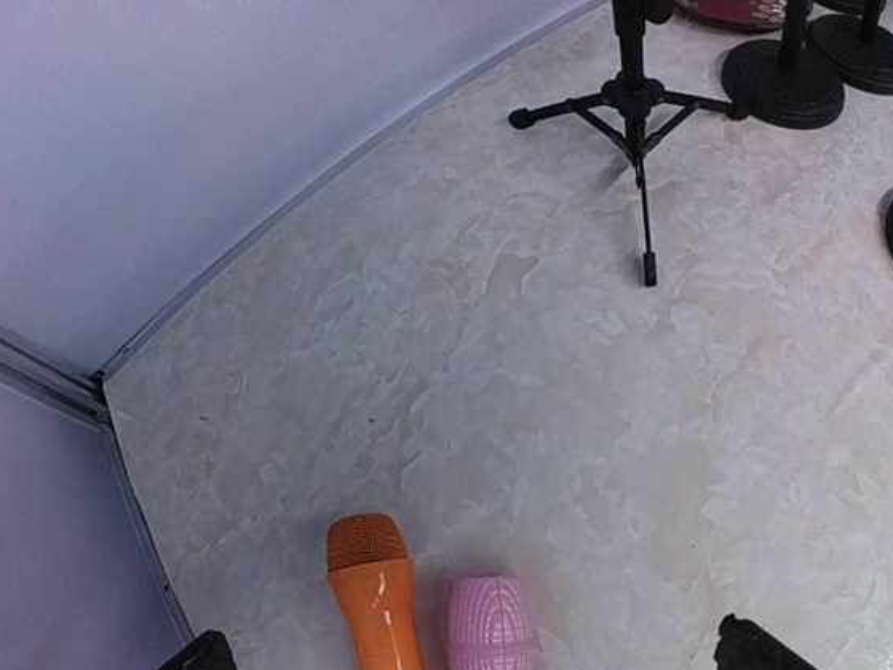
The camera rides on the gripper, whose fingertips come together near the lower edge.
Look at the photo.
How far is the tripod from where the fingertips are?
338 mm
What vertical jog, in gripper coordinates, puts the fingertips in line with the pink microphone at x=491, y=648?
Down 138 mm
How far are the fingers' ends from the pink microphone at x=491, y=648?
176 mm
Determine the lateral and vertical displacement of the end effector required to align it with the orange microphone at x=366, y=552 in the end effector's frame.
Left 54 mm, down 115 mm
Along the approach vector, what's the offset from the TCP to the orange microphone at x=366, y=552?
153 mm
